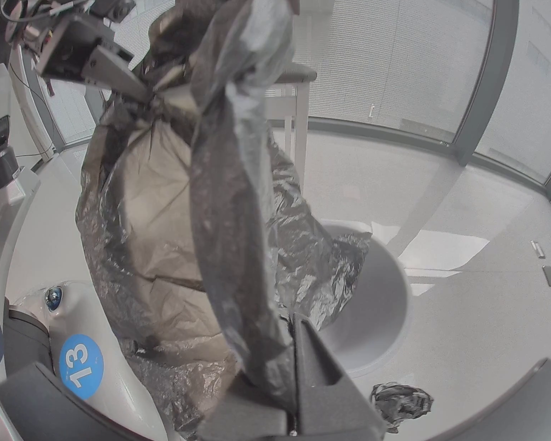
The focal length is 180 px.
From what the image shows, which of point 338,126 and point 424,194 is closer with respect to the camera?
point 424,194

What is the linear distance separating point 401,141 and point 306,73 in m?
1.047

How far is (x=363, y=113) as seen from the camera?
974 millimetres

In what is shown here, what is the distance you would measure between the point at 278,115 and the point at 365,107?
954 millimetres

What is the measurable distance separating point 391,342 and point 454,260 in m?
0.548

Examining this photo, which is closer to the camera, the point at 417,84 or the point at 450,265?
the point at 450,265

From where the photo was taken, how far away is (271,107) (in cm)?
31.4

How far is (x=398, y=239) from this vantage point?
53.6cm

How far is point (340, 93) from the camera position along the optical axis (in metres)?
0.922

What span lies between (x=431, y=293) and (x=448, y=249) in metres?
0.211

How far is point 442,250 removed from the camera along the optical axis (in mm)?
487

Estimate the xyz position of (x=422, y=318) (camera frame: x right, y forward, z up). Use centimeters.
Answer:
(38.5, 36.5, -26.1)

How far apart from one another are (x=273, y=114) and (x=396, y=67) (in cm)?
100.9

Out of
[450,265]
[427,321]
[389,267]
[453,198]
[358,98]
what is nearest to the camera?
[389,267]

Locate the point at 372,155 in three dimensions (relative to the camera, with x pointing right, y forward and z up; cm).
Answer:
(52.0, 88.5, 35.2)

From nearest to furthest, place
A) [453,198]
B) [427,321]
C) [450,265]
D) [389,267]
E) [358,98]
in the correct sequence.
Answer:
[389,267]
[427,321]
[450,265]
[453,198]
[358,98]

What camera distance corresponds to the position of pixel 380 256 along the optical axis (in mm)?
263

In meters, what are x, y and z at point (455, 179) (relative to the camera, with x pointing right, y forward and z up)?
(1.004, 0.744, 0.234)

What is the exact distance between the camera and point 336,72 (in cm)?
84.0

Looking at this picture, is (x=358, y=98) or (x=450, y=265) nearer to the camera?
(x=450, y=265)

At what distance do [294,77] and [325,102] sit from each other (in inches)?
35.62

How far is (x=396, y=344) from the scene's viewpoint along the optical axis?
0.541 ft

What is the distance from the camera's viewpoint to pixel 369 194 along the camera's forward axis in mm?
687
